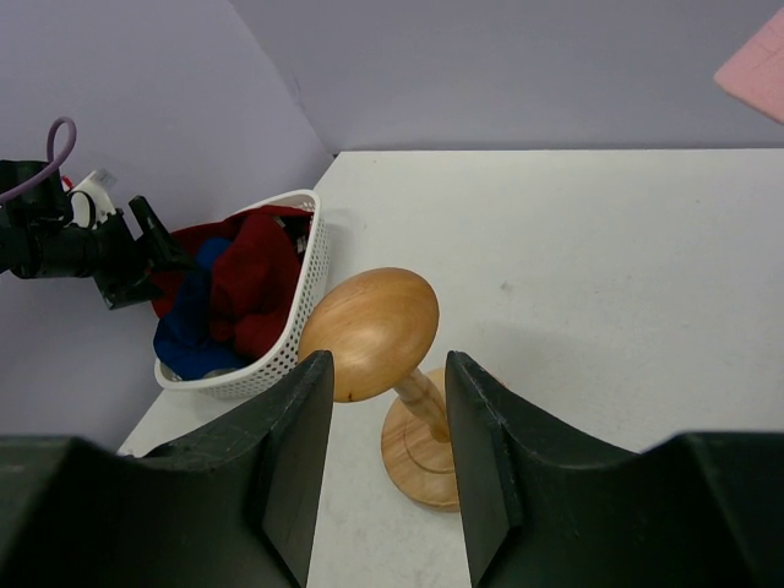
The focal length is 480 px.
Input: If the gripper moves 4 centimeters in the direction it points, is it still short of the pink fabric @ (752,74), or not?
Output: Yes.
Input: Lateral offset direction of the pink fabric @ (752,74) relative to the TCP: left or right?
Output: right
